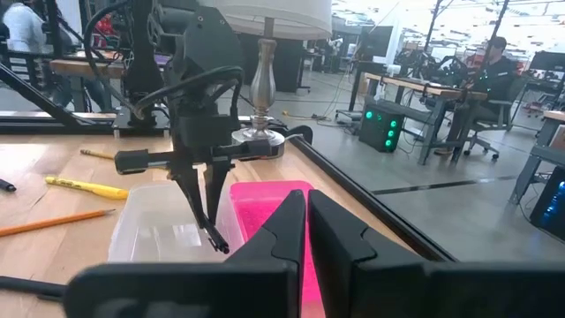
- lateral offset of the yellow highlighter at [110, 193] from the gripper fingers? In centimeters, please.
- 26.4 centimetres left
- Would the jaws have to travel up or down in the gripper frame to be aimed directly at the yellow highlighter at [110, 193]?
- Down
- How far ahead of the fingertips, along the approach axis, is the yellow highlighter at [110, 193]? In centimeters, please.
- About 27.8 centimetres
